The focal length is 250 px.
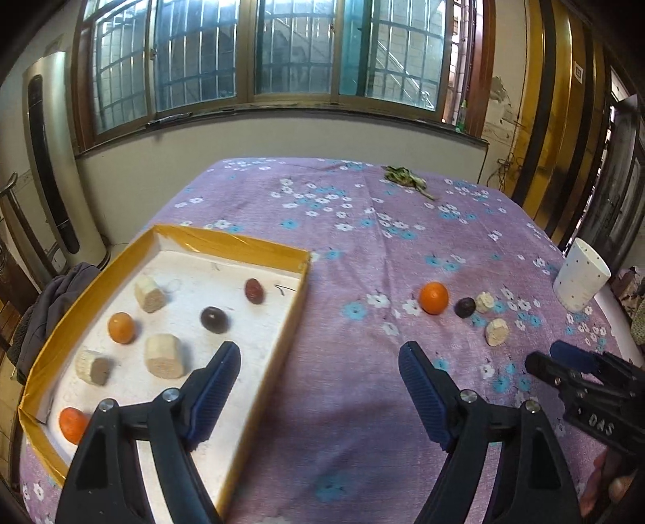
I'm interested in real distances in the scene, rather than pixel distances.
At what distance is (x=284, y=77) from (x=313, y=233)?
1236 mm

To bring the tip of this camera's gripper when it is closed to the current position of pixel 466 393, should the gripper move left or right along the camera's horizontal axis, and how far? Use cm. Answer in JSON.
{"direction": "right", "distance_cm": 5.4}

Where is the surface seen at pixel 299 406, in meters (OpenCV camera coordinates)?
(-0.015, 0.103, 0.178)

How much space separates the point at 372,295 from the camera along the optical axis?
10.27 inches

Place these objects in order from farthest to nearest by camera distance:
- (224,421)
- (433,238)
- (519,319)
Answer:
(433,238)
(519,319)
(224,421)

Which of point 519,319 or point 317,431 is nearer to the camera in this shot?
point 317,431

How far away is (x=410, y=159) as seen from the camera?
45.61 inches

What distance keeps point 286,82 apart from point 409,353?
146.0 centimetres

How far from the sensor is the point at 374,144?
1.12m

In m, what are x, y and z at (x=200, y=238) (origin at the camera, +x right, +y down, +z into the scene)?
(-0.146, -0.049, 0.283)

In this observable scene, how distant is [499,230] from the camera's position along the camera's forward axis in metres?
0.42

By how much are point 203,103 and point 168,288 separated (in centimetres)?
136.9

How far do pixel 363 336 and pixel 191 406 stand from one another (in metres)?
0.18

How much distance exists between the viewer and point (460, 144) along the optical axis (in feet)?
3.50

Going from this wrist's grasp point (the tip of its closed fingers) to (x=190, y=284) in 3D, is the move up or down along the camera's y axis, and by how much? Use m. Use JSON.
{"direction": "up", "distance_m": 0.027}

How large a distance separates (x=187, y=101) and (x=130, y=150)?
18.23 inches

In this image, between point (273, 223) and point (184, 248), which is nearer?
point (184, 248)

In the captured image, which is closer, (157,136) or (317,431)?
(317,431)

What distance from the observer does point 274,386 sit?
0.611 ft

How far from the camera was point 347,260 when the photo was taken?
0.31 m

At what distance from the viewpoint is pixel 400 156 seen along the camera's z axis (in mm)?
1154

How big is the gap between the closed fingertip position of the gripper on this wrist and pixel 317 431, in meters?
0.09

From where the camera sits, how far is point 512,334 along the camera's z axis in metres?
0.23

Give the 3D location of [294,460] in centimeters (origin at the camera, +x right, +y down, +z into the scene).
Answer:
(-1.7, 13.3, 14.5)

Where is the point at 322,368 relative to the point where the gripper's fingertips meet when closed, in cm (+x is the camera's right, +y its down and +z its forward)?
(0.4, 4.4, 7.4)

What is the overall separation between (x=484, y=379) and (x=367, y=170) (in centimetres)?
53.4

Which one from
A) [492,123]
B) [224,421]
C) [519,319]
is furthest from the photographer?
[492,123]
